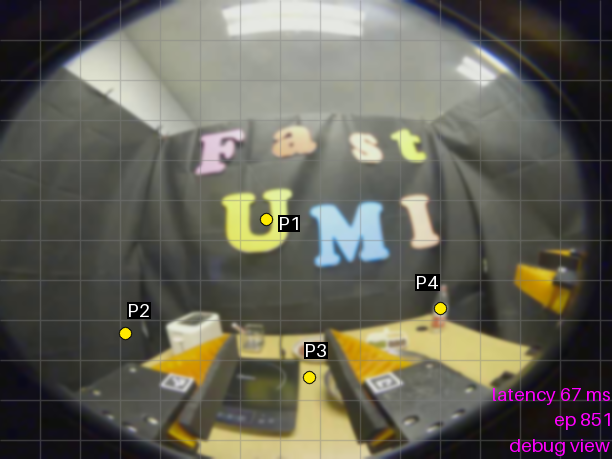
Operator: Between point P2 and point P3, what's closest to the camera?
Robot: point P3
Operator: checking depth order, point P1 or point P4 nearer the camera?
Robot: point P4
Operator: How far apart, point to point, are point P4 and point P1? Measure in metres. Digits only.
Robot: 0.937
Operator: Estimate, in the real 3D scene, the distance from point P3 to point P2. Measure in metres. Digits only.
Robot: 0.898
